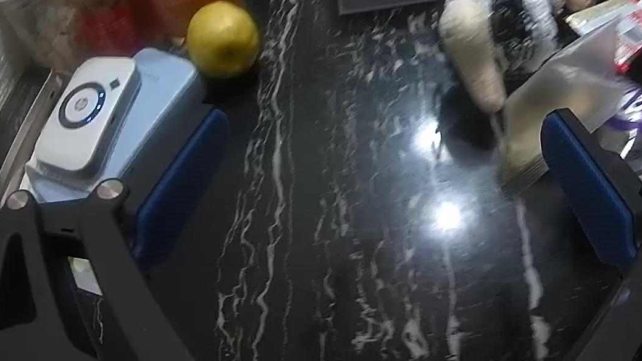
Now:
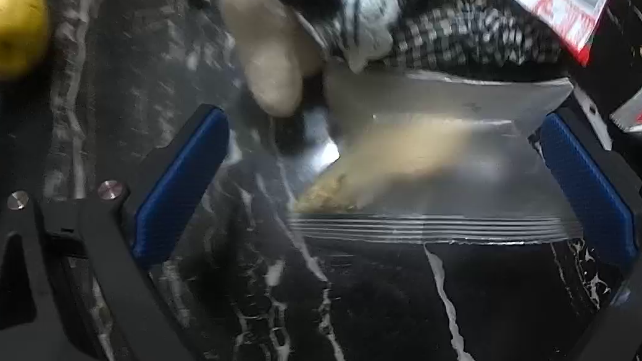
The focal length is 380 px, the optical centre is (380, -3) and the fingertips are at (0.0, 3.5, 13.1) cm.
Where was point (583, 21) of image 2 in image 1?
[625, 50]
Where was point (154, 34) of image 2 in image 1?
[340, 58]
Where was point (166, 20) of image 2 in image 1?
[350, 51]
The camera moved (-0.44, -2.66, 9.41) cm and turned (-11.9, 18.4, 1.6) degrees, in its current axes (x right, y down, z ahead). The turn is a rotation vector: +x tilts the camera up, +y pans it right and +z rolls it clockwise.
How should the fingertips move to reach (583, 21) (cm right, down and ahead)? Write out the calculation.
Same point in image 1: (625, 50)
Lens distortion: too large to triangulate
Estimated depth ≈ 15.2 cm
Right of the camera ≈ 9.0 cm
Down from the camera ≈ 1.1 cm
Offset = (right, down, depth) - fingertips = (9.0, 1.1, 15.2) - (0.0, 3.5, 13.1) = (9.0, -2.4, 2.1) cm
Between the fingers? no
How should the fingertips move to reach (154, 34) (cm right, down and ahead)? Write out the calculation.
Same point in image 1: (340, 58)
Lens distortion: too large to triangulate
Estimated depth ≈ 16.1 cm
Right of the camera ≈ -11.1 cm
Down from the camera ≈ 1.8 cm
Offset = (right, down, depth) - fingertips = (-11.1, 1.8, 16.1) - (0.0, 3.5, 13.1) = (-11.1, -1.7, 3.0) cm
Between the fingers? no
